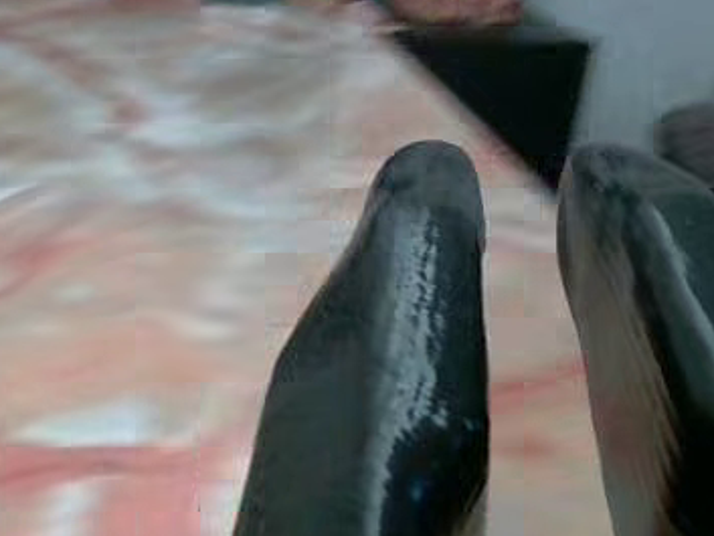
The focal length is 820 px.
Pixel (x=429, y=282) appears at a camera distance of 0.069 metres.
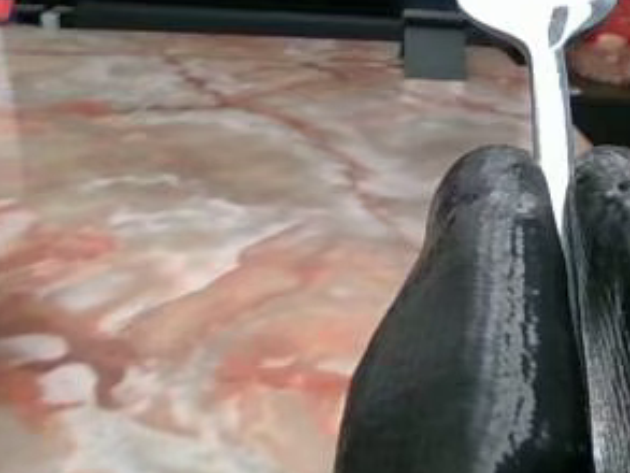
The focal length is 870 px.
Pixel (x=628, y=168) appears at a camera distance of 0.081 metres.
